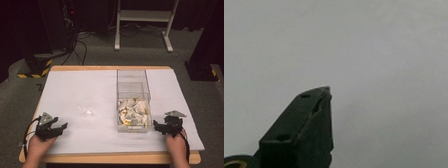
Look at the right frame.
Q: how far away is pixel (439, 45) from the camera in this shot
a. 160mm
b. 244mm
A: a. 160mm
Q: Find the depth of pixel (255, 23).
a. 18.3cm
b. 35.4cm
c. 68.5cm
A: a. 18.3cm
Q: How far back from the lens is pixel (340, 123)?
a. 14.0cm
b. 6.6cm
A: a. 14.0cm
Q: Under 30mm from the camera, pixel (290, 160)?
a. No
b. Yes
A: a. No
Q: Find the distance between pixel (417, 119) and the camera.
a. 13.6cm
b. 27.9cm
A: a. 13.6cm
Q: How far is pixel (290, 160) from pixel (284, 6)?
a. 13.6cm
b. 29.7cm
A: a. 13.6cm
